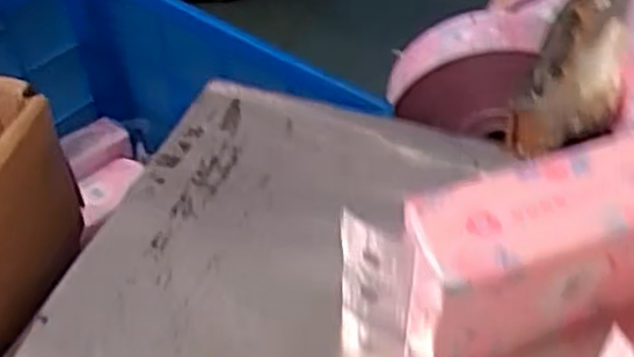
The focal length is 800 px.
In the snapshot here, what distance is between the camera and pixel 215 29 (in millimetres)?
1545

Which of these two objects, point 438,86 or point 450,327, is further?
point 438,86

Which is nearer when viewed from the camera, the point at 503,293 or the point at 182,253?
the point at 503,293

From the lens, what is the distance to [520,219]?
0.589 metres

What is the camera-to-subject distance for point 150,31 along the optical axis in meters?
1.624

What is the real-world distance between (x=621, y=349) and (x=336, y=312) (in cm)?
25.6

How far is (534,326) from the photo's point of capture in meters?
0.642

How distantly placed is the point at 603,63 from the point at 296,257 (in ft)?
1.203

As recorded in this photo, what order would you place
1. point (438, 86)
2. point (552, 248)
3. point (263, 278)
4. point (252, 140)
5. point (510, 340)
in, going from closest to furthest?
point (552, 248)
point (510, 340)
point (263, 278)
point (252, 140)
point (438, 86)

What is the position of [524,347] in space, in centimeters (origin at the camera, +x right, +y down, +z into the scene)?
(17.4, 14.2, 65.4)

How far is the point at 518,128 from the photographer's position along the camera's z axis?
83.5cm

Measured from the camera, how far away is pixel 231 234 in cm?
77.2

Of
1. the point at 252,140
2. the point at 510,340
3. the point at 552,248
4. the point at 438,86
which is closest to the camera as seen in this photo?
the point at 552,248

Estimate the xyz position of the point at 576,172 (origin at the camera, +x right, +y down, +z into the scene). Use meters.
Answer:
(0.210, -0.005, 0.628)

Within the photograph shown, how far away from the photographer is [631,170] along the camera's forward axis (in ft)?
2.060

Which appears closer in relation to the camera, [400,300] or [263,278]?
[400,300]

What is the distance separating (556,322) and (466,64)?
3.141 feet

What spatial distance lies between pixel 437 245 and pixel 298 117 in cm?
32.3

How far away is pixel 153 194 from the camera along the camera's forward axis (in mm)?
813

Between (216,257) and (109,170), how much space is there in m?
1.146

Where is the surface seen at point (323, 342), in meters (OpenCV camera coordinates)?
(0.007, 0.139, 0.685)

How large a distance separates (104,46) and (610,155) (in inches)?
49.55

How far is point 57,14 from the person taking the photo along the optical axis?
1682 mm
